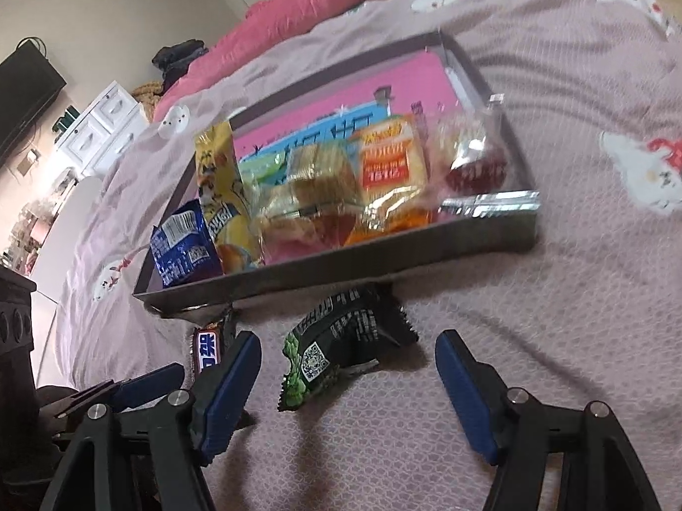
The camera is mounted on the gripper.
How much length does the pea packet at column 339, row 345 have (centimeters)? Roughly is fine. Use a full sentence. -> The longest visible dimension of the pea packet at column 339, row 345 is 6 centimeters.
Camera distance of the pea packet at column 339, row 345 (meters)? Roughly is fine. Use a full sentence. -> Relative to the camera, the pea packet at column 339, row 345 sits at a depth of 0.12 meters.
